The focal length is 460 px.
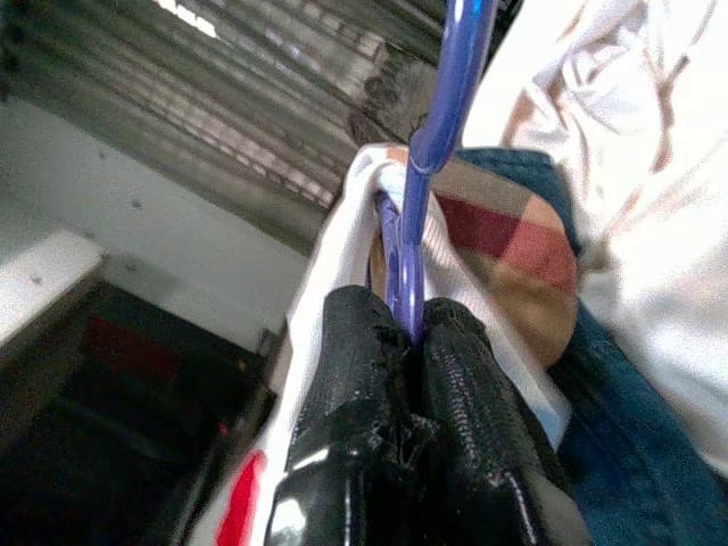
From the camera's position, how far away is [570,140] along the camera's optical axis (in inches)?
7.95

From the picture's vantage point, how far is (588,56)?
202 millimetres

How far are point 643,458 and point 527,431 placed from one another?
8.8 centimetres

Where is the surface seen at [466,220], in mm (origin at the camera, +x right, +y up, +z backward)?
(32, 16, -147)

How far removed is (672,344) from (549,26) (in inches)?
6.52

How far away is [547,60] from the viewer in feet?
0.70

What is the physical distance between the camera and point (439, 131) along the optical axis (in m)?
0.07

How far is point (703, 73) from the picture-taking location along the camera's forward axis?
171 mm

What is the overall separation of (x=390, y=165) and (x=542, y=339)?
7.1 cm

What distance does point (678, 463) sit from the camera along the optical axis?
122 millimetres

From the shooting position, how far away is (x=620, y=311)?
150 mm

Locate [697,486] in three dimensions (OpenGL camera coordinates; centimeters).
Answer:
(8.5, -5.5, -11.8)

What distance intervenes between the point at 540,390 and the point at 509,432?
0.07 metres

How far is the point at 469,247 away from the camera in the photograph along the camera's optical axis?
0.14 m

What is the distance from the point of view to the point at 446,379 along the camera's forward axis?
0.227 feet

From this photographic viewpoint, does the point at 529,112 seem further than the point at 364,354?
Yes

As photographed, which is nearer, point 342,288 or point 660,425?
point 342,288

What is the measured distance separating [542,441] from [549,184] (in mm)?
157

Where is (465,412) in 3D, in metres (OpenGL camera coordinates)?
(0.014, -0.019, -0.063)

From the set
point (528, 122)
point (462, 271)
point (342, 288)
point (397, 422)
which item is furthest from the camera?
point (528, 122)

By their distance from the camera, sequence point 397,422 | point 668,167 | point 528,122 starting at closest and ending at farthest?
point 397,422 < point 668,167 < point 528,122

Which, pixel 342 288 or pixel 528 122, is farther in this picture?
pixel 528 122

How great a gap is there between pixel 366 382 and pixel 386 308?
2.3 cm
